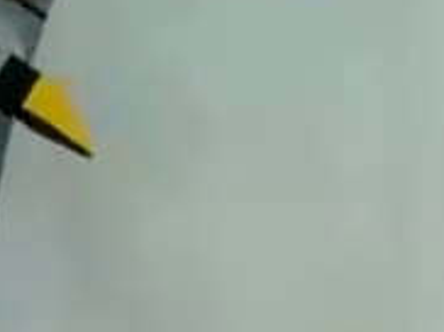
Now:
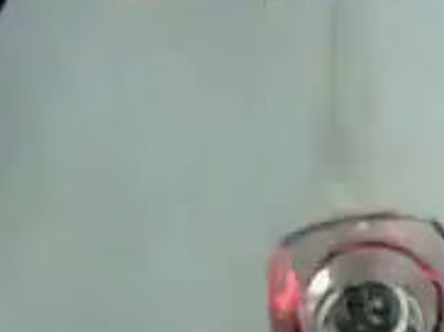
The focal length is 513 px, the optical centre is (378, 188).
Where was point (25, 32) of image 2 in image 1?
out of view
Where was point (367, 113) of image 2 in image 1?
out of view
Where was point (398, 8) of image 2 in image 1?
out of view
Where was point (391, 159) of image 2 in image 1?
out of view
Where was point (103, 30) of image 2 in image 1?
out of view
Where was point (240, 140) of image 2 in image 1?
[383, 102]
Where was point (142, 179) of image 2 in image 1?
[279, 144]
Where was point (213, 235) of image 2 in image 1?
[366, 205]
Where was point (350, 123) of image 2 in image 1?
out of view
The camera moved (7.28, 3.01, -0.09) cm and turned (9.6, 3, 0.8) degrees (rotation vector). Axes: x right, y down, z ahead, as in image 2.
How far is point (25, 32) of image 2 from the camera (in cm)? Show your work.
Match in image 1: out of view, so can't triangulate
Depth ≈ 36.2 cm
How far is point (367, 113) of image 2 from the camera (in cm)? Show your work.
Match in image 1: out of view, so can't triangulate
Depth ≈ 32.5 cm
